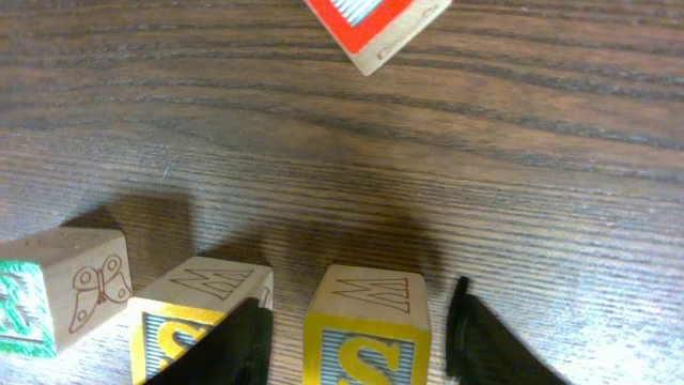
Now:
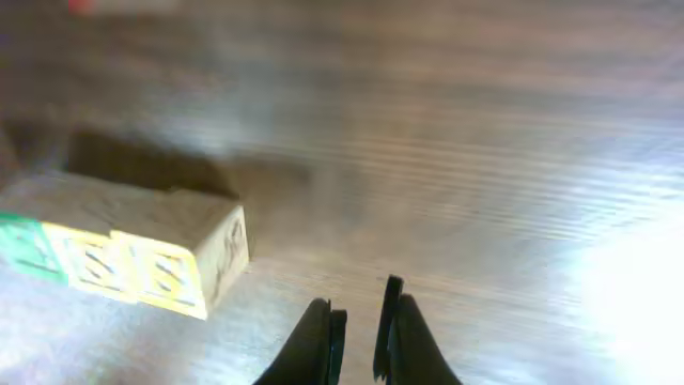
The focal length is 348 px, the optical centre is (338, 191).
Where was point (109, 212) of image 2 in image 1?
[232, 292]
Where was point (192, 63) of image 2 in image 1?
[358, 133]
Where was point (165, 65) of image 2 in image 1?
[322, 133]
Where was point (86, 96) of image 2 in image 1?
[207, 159]
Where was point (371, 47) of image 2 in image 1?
[562, 132]
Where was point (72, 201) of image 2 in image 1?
[176, 278]
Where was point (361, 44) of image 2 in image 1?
[552, 128]
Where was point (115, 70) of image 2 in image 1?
[258, 133]
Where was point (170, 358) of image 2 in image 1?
out of view
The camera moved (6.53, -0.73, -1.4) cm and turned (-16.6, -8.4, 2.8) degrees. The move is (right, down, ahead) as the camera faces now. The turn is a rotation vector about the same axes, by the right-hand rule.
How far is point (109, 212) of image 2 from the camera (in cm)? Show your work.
In image 1: (232, 292)
Lens distortion: small
Without the rotation = (232, 292) rotated by (16.6, 8.4, -2.8) degrees = (291, 190)
Disparity in x = 291 - 109 = 182 px
Pixels from centre = 291 - 338 = -47 px
Depth = (focal length * move right - pixels from centre * move ahead) / disparity = (348 * 6.53 - (-47) * (-1.4)) / 182 = (2272.44 - 65.8) / 182 = 2206.64 / 182 = 12.1 cm
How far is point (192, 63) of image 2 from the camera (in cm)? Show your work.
In image 1: (358, 133)
Lens distortion: small
Without the rotation = (358, 133) rotated by (16.6, 8.4, -2.8) degrees = (409, 16)
Disparity in x = 409 - 192 = 217 px
Pixels from centre = 409 - 338 = 71 px
Depth = (focal length * move right - pixels from centre * move ahead) / disparity = (348 * 6.53 - 71 * (-1.4)) / 217 = (2272.44 - (-99.4)) / 217 = 2371.84 / 217 = 10.9 cm
